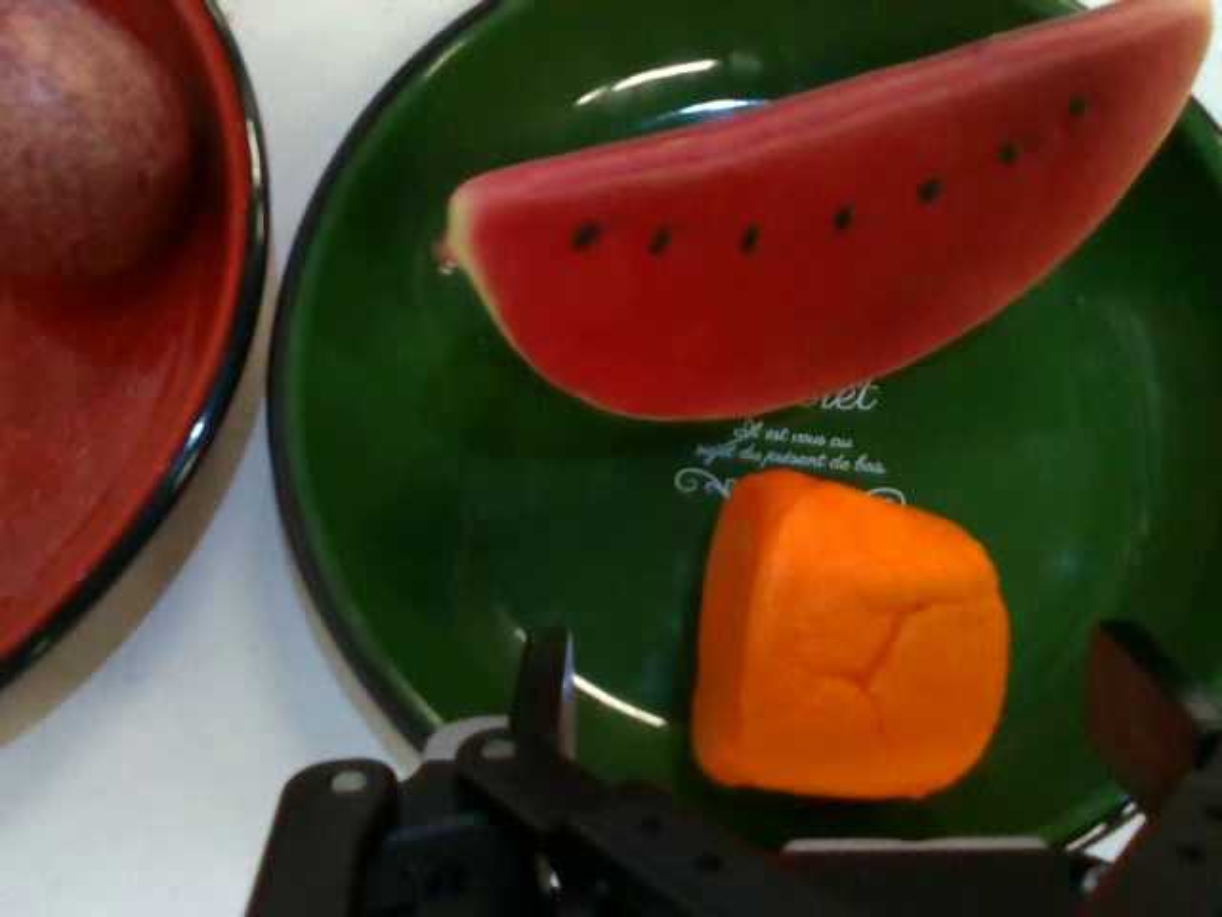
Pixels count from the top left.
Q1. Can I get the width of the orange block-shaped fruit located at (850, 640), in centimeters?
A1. around 6.1 cm

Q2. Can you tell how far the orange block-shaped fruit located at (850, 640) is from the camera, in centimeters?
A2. around 20.7 cm

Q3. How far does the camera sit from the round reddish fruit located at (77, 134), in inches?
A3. around 9.5 in

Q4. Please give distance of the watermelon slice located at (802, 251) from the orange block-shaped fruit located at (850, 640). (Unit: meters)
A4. around 0.077 m

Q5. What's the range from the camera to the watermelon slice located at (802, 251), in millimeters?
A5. around 228 mm

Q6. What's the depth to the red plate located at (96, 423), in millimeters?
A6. around 273 mm

